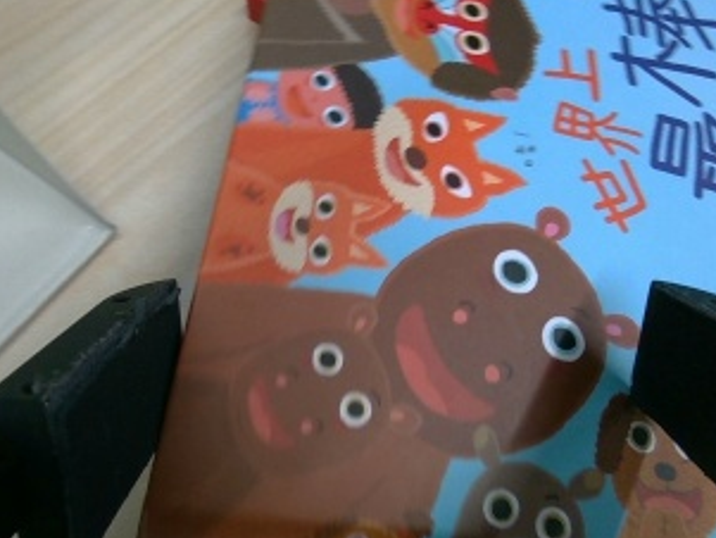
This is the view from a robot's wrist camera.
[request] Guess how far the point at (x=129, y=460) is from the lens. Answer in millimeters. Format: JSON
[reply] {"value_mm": 72}
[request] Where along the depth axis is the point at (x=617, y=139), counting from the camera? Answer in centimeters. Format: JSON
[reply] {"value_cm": 11.4}
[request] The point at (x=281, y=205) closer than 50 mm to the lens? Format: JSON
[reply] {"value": false}
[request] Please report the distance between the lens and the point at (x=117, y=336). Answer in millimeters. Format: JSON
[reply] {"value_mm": 70}
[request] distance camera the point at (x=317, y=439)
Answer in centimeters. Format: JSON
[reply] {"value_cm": 8.4}
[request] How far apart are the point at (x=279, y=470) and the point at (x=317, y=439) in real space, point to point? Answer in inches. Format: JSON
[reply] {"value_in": 0.3}
